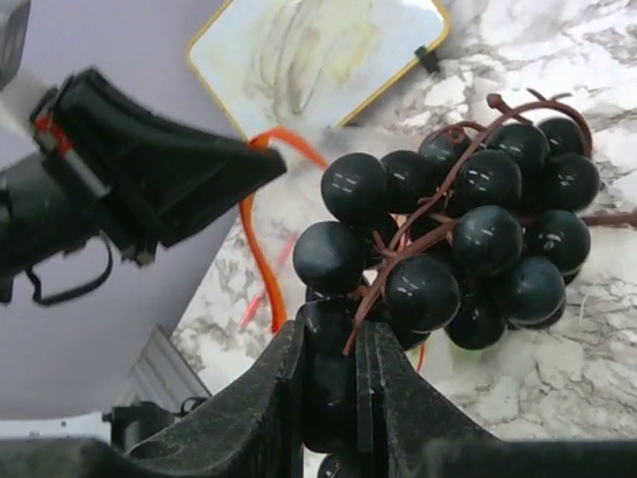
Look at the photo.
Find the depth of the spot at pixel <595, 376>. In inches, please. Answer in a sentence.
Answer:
The spot at pixel <595, 376> has a depth from the camera of 17 in.
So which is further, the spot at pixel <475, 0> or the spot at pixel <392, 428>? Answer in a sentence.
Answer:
Between the spot at pixel <475, 0> and the spot at pixel <392, 428>, the more distant from the lens is the spot at pixel <475, 0>.
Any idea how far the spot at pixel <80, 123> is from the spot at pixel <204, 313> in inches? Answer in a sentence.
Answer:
The Euclidean distance from the spot at pixel <80, 123> to the spot at pixel <204, 313> measures 22 in.
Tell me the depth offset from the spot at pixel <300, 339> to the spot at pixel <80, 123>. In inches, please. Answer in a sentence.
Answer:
Compared with the spot at pixel <300, 339>, the spot at pixel <80, 123> is farther from the lens by 7 in.
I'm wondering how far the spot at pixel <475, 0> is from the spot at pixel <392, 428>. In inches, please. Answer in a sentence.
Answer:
Measured point to point, the spot at pixel <392, 428> and the spot at pixel <475, 0> are 27 in apart.
